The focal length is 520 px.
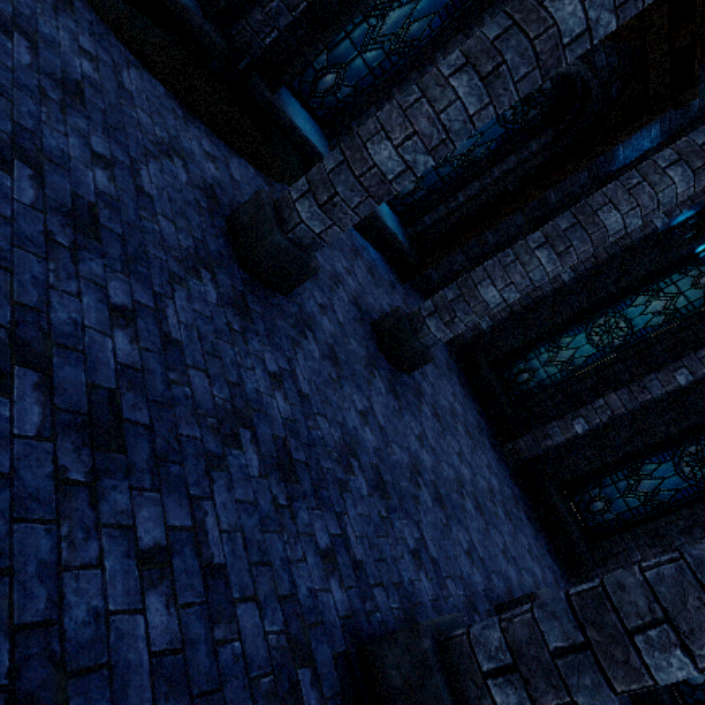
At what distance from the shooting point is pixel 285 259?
16.2ft

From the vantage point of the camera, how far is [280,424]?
3.97 m

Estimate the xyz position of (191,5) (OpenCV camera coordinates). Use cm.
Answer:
(-190, -404, 612)

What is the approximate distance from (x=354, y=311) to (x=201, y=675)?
18.2 ft

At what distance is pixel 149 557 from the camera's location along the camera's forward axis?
2.32 metres

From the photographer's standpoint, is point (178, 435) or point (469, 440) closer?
point (178, 435)

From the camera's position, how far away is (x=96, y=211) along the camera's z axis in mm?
3430

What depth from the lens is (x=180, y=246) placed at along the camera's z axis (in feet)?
13.6

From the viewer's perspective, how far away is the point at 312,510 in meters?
3.70

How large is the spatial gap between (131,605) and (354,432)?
313cm

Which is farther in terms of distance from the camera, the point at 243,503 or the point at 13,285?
the point at 243,503

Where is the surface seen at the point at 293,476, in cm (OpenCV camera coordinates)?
(-44, 91, 373)

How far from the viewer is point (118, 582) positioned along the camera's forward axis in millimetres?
2125

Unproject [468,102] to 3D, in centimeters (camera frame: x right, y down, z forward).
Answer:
(92, -201, 432)

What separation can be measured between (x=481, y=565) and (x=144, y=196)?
210 inches

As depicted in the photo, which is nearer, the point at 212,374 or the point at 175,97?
the point at 212,374

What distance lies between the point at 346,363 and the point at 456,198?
6214 mm

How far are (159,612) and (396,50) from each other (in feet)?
27.7

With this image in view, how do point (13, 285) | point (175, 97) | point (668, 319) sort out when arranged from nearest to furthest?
point (13, 285), point (175, 97), point (668, 319)

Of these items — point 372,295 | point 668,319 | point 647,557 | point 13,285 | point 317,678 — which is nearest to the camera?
point 13,285

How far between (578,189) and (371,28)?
630 centimetres

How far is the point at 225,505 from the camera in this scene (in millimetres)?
2950

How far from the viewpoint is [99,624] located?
6.43 feet
